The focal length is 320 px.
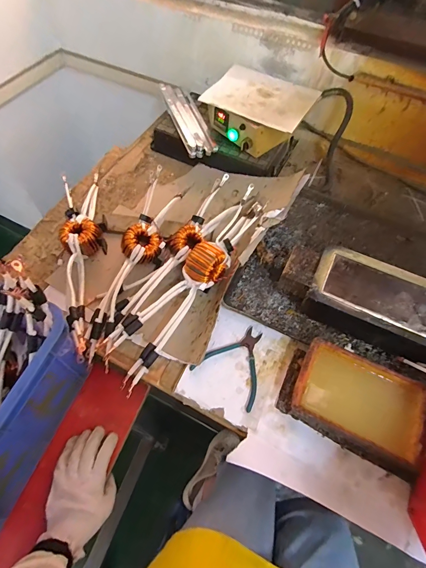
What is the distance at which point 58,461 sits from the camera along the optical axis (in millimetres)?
561

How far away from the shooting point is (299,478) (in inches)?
19.41

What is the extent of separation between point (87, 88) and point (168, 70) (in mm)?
398

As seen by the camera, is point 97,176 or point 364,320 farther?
point 97,176

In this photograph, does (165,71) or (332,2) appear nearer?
(332,2)

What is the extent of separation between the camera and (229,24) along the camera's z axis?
0.854 m

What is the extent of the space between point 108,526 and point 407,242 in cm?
109.2

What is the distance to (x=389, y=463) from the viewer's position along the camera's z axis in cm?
48.8

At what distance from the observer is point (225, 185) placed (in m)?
0.868

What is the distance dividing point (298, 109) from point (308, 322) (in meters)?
0.534

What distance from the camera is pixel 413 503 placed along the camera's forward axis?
488 mm

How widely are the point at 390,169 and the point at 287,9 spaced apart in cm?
50.7

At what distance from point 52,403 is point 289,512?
485mm

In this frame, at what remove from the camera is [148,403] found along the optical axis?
1208mm

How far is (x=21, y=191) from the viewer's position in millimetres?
1430

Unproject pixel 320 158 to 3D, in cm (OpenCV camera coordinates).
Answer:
(31.3, -36.5, 92.1)

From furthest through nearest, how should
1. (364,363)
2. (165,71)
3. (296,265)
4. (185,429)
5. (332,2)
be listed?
(185,429) → (165,71) → (332,2) → (296,265) → (364,363)

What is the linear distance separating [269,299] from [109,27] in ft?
3.449

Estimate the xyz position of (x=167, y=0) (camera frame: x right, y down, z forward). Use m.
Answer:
(-0.128, -0.807, 0.903)

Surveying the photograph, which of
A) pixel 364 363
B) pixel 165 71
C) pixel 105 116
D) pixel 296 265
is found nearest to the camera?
pixel 364 363

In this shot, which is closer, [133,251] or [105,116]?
[133,251]

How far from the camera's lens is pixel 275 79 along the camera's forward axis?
0.855m

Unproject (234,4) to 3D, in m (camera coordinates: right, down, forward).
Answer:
(0.058, -0.754, 0.857)
